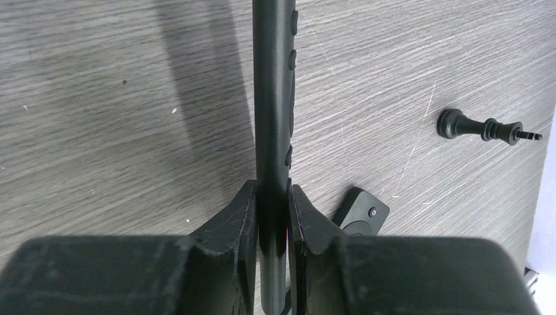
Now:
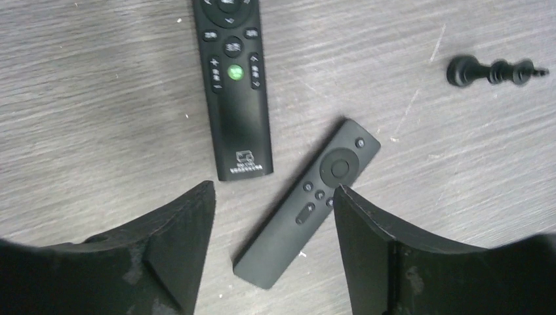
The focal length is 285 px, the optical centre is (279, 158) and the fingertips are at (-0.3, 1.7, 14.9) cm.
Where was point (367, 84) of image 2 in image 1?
[373, 149]
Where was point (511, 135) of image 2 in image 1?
[481, 171]
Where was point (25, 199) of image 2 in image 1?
out of view
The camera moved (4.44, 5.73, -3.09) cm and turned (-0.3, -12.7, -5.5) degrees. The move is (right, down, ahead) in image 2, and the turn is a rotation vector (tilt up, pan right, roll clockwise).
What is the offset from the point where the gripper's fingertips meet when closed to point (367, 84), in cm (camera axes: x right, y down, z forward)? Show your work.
Match in image 1: (373, 149)
Lens distortion: small
Without the rotation = (373, 149) rotated by (0.3, 12.7, 5.5) degrees = (450, 160)
Disparity in x = 450 − 367 = 83 px
Pixels from centre = 450 − 279 = 171 px
Depth = (focal length × move right − pixels from centre × move ahead) ÷ disparity = (285 × 4.44 − 171 × (-3.09)) ÷ 83 = (1265.4 − (-528.39)) ÷ 83 = 1793.79 ÷ 83 = 21.6 cm
Right of the camera = (x − centre x) × depth ÷ focal length = (367 − 279) × 21.6 ÷ 285 = 6.7 cm
Down from the camera = (y − centre y) × depth ÷ focal length = (84 − 158) × 21.6 ÷ 285 = -5.6 cm
From the fingertips = (right, down, depth) − fingertips = (6.7, -5.6, 21.6) − (-0.3, 1.7, 14.9) = (7.0, -7.3, 6.7) cm
If I closed now, would that point be between the fingertips? no
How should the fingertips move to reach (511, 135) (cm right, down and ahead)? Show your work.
Match in image 1: (481, 171)
Lens distortion: small
Without the rotation = (481, 171) rotated by (0.3, 12.7, 5.5) degrees = (593, 199)
Disparity in x = 593 − 511 = 82 px
Pixels from centre = 593 − 279 = 314 px
Depth = (focal length × move right − pixels from centre × move ahead) ÷ disparity = (285 × 4.44 − 314 × (-3.09)) ÷ 82 = (1265.4 − (-970.26)) ÷ 82 = 2235.66 ÷ 82 = 27.3 cm
Right of the camera ≈ 22.5 cm
Down from the camera ≈ -2.2 cm
From the fingertips = (right, down, depth) − fingertips = (22.5, -2.2, 27.3) − (-0.3, 1.7, 14.9) = (22.8, -3.9, 12.4) cm
If I closed now, would that point be between the fingertips? no
